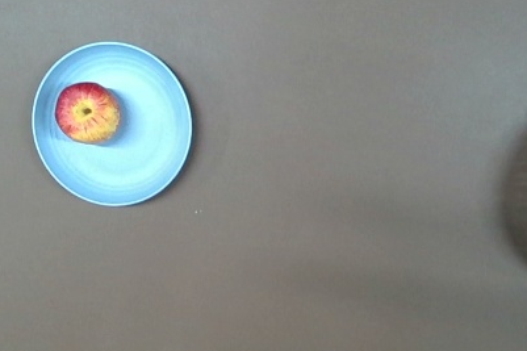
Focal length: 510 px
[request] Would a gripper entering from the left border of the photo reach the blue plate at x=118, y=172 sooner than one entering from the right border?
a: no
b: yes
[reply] b
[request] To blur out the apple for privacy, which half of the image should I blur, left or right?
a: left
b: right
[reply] a
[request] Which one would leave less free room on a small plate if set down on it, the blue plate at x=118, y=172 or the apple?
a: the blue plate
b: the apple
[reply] a
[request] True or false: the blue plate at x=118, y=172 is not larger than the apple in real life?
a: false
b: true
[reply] a
